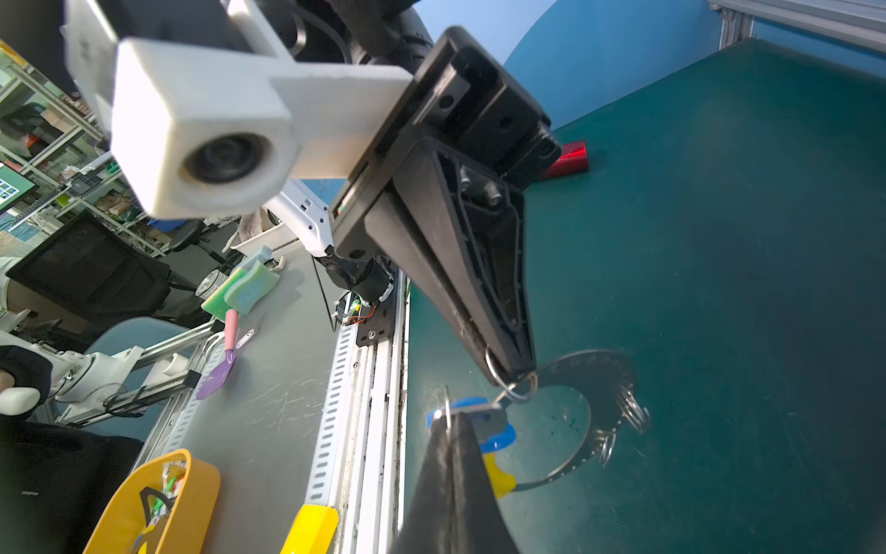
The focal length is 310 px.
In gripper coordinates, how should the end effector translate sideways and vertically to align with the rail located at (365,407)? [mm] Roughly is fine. 112 mm to the left / 301 mm down
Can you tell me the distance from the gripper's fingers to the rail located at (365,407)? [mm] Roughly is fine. 404 mm
